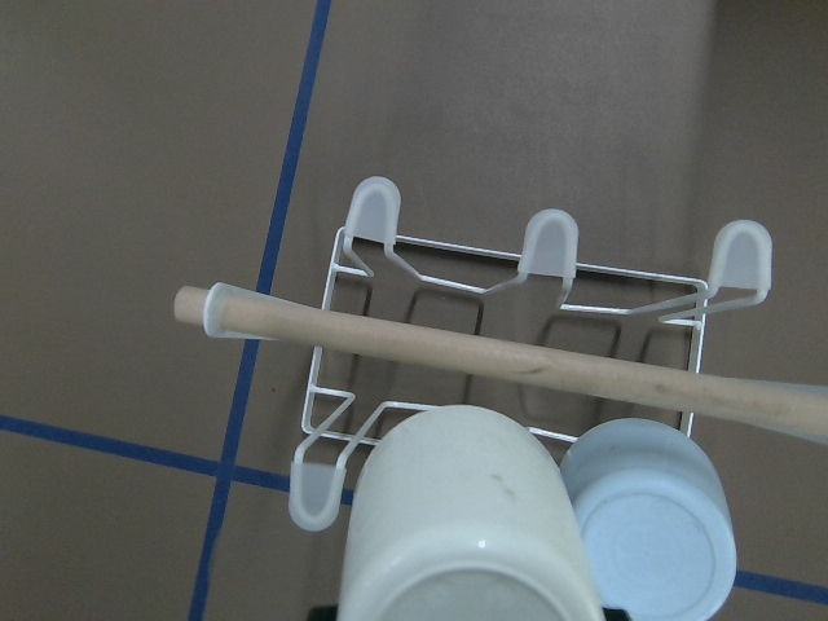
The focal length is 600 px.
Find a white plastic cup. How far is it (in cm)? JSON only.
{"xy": [463, 529], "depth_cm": 12.6}
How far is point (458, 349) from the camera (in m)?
0.206
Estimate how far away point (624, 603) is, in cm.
20.8
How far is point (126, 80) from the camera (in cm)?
41.7
